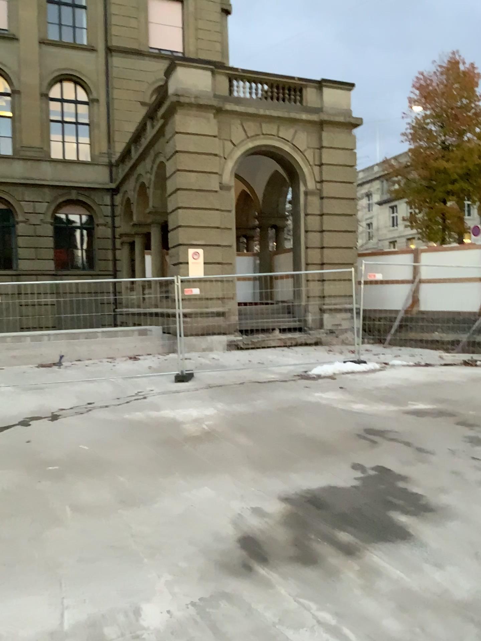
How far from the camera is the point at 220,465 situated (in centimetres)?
477

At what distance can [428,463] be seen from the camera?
4590 mm

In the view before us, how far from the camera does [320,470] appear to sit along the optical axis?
4539mm

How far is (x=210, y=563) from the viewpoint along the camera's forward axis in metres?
3.04

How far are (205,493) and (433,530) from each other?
5.52 feet

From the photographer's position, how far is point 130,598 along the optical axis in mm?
2721

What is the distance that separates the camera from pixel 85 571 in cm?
302

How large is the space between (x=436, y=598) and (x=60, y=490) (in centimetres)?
295

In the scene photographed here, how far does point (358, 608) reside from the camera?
8.39 feet

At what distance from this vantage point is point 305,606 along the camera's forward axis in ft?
8.53

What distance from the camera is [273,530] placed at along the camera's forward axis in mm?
3426

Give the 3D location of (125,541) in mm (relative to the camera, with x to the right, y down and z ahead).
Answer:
(-724, 1443, 3377)

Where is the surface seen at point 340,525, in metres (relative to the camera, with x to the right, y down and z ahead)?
(0.66, 1.38, 3.45)

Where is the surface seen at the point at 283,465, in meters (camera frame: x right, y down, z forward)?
(0.39, 1.35, 4.71)
